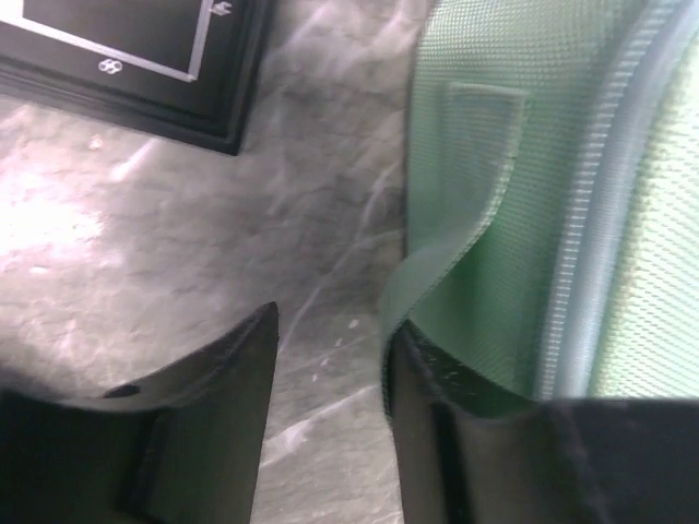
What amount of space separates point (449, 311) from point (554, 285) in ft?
0.159

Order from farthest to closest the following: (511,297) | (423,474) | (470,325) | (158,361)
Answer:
(158,361), (470,325), (511,297), (423,474)

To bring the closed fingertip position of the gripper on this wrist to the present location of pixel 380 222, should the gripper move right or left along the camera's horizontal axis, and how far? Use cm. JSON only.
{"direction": "right", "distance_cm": 1.8}

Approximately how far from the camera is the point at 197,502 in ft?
0.243

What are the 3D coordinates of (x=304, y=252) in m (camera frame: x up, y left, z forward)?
(0.004, 0.016, 0.158)

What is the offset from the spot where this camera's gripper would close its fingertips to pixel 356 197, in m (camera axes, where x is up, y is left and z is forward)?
(0.042, -0.009, 0.006)

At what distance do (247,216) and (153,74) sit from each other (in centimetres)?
5.4

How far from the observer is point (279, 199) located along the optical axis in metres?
0.147

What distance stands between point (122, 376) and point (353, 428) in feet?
0.345

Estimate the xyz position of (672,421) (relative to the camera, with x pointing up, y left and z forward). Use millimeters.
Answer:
(-12, -25, 32)

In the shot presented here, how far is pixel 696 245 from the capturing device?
0.077 m

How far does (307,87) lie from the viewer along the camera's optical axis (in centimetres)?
13.5

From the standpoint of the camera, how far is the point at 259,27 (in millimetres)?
106

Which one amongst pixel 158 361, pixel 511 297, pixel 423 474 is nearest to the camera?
pixel 423 474

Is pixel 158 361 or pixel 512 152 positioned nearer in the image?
pixel 512 152

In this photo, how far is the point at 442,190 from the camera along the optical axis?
135 mm

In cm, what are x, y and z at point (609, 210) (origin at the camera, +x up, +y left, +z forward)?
(1.0, -4.8, 7.7)

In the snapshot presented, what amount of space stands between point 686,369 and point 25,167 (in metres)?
0.171

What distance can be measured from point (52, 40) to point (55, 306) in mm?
81

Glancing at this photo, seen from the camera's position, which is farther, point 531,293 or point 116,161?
point 116,161

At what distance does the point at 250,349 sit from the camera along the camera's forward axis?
0.358 feet

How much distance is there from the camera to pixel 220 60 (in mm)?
106

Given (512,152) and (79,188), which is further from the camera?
(79,188)

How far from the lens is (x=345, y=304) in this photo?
0.568 feet

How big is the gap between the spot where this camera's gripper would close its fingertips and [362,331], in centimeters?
3.6

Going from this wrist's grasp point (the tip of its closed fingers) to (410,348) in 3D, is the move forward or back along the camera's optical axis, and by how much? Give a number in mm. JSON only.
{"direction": "back", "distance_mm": 46}

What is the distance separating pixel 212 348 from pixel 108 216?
0.201ft
